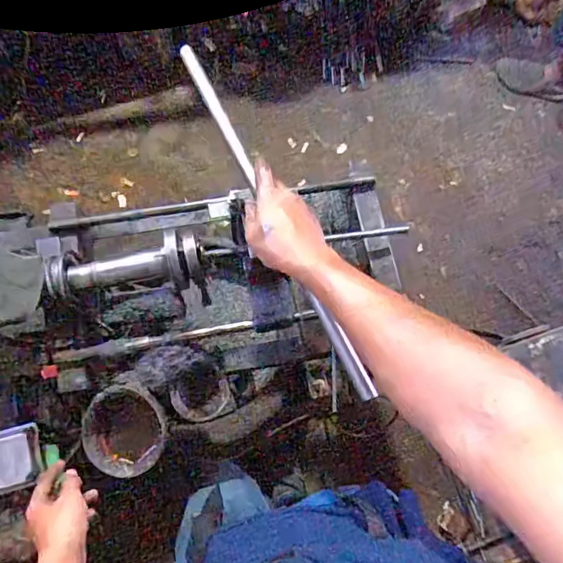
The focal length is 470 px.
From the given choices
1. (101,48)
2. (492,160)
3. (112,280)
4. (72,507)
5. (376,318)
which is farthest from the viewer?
(492,160)

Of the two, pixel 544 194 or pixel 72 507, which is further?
pixel 544 194

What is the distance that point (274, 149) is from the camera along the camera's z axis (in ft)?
5.61

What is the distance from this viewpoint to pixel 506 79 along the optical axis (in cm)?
174.5

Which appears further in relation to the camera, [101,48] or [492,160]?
[492,160]

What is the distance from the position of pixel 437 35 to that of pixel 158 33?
962mm

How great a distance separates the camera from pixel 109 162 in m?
1.57

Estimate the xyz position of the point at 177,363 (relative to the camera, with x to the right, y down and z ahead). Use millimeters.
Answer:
(-154, 122, 692)

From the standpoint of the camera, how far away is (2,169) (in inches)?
60.27

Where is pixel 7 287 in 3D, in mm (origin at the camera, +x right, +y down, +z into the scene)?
(-379, 9, 645)

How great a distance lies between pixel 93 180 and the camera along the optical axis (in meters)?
1.55

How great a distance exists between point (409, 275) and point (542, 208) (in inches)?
20.21

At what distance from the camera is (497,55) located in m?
1.71

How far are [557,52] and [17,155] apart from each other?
1.87 metres

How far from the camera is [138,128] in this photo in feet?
5.19

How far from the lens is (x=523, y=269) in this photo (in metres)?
1.57

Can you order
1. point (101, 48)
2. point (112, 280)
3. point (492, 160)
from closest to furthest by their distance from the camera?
point (112, 280), point (101, 48), point (492, 160)

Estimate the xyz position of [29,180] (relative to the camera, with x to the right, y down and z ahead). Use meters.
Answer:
(-0.833, -0.332, 1.539)

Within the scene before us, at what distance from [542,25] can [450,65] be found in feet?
1.22

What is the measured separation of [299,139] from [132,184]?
1.946ft

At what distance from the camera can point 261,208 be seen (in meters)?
0.50

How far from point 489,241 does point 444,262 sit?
0.24 m

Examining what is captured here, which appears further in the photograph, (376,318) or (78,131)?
(78,131)
